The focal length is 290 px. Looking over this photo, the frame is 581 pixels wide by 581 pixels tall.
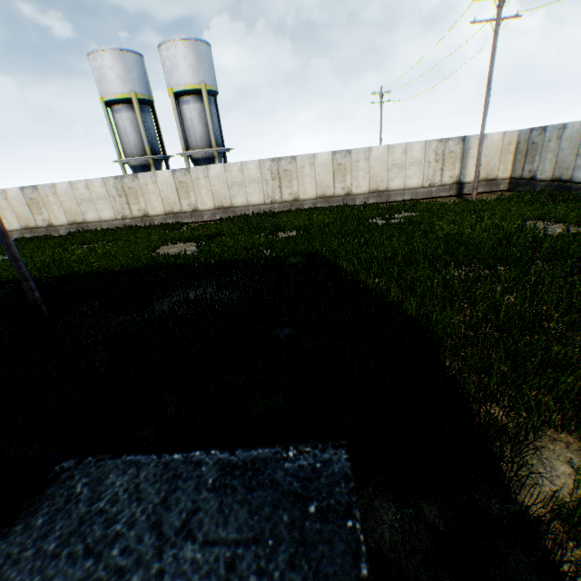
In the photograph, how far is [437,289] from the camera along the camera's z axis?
6961 mm

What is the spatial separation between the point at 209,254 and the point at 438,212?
37.8ft

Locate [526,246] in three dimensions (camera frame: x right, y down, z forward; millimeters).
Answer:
(7216, -1349, 8898)

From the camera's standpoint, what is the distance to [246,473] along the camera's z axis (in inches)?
108

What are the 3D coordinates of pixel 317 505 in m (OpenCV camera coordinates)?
(0.22, 1.80, 2.43)

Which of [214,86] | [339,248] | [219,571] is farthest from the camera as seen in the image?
[214,86]

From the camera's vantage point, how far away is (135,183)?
20.4 m

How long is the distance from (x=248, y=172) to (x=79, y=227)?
43.9 feet

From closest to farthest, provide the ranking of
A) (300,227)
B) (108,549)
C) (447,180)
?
(108,549), (300,227), (447,180)

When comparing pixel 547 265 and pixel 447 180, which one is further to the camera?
pixel 447 180

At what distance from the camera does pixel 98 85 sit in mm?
23281

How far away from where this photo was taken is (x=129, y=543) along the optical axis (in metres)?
2.32

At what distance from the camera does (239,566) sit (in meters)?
2.11

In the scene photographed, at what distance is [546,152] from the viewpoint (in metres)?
16.6

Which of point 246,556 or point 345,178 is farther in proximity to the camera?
point 345,178

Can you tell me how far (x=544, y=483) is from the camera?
303 centimetres

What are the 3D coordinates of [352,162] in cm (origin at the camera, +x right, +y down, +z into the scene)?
(418, -864, 1955)

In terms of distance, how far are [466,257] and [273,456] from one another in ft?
26.9

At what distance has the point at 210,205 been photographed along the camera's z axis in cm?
2086

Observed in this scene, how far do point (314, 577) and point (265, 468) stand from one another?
0.91 metres

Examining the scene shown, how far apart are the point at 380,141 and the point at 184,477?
126 ft

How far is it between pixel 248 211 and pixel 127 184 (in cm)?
859

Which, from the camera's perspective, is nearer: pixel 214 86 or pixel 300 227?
pixel 300 227
